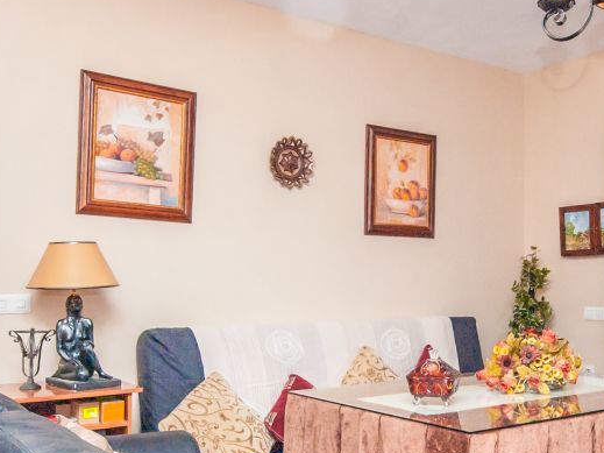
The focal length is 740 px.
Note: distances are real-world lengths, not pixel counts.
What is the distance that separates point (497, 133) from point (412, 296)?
146cm

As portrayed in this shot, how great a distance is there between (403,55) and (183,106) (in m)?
1.68

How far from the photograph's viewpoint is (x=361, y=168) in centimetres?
483

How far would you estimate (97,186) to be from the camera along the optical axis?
3934 millimetres

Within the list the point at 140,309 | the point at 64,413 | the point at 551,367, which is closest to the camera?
the point at 551,367

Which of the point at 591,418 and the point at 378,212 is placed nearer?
the point at 591,418

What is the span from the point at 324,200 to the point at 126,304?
1.39 meters

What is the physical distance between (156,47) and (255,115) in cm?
66

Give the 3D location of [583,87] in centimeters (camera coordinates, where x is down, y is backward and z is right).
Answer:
(-98, -516, 203)

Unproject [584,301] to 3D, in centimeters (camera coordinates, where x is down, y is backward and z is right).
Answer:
(53, -504, 203)

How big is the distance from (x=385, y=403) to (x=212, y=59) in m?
2.58

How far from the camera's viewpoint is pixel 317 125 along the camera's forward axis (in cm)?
467

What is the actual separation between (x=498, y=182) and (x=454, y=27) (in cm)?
129

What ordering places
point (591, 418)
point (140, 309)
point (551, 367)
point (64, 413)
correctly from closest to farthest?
point (591, 418)
point (551, 367)
point (64, 413)
point (140, 309)

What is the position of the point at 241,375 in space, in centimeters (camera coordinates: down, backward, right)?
(79, -386, -30)

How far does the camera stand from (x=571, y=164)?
5214mm

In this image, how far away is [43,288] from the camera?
354cm

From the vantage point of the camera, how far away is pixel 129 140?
4.03 m

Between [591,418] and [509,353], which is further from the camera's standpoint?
[509,353]

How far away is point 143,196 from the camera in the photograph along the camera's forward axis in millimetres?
4053

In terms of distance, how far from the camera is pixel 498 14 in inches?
176

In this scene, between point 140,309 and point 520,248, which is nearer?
point 140,309

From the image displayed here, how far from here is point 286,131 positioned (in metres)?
4.56
